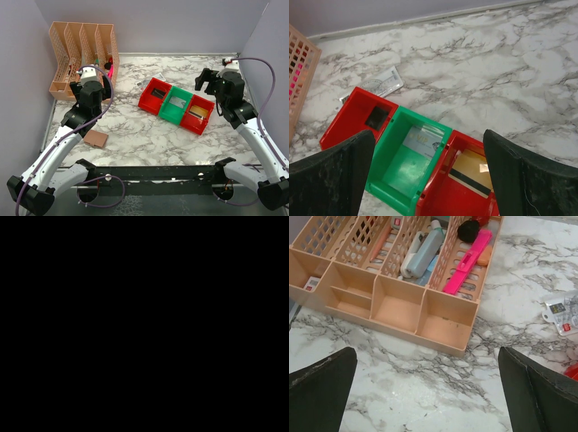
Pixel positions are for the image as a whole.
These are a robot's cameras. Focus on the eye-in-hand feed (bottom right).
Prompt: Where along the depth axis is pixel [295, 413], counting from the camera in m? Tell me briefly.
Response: Depth: 0.086 m.

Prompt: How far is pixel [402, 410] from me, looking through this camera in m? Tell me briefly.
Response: Around 0.387 m.

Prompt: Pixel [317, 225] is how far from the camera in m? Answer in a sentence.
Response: It's 0.443 m away.

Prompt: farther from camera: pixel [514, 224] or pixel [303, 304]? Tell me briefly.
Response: Farther: pixel [514, 224]

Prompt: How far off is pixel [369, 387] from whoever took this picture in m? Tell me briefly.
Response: Estimated at 0.402 m.

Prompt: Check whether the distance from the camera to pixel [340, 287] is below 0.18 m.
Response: nope

